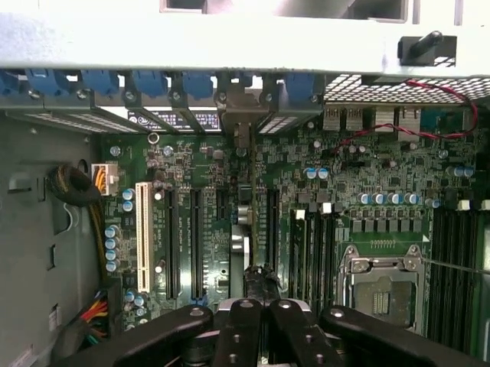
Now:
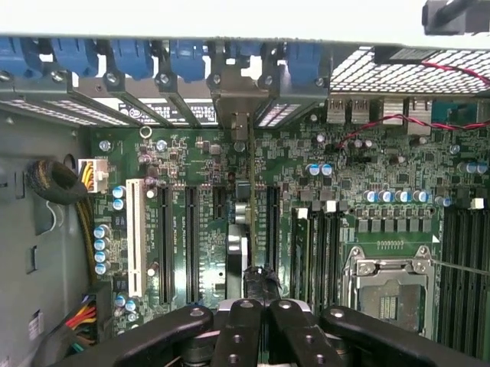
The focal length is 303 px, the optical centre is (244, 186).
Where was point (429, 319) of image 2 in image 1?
[420, 313]
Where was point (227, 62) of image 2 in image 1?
[232, 81]
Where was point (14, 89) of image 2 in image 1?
[44, 106]
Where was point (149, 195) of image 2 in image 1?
[157, 197]
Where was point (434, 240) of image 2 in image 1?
[424, 239]
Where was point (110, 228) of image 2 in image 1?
[120, 228]
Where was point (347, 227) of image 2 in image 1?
[342, 227]
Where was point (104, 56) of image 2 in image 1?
[123, 77]
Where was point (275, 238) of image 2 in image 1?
[274, 238]
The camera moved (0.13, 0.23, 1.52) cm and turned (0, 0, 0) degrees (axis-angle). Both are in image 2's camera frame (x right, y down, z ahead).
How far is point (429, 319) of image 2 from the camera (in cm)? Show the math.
Match in image 1: (420, 313)
Lens distortion: small
Without the rotation = (420, 313) rotated by (0, 0, 0) degrees = (420, 313)
Disparity in x = 420 - 429 = -9 px, too small to triangulate
Estimated depth ≈ 24.5 cm
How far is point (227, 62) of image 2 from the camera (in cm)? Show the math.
Match in image 1: (232, 81)
Lens distortion: small
Without the rotation = (232, 81) rotated by (0, 0, 0) degrees = (232, 81)
Disparity in y = 81 - 62 = 19 px
Pixels from centre = 81 - 186 = -105 px
Depth = (focal length · move down - pixels from centre · move ahead) / disparity = (303 · 0.23 - (-105) · 1.52) / 19 = (69.69 - (-159.6)) / 19 = 229.29 / 19 = 12.1 cm
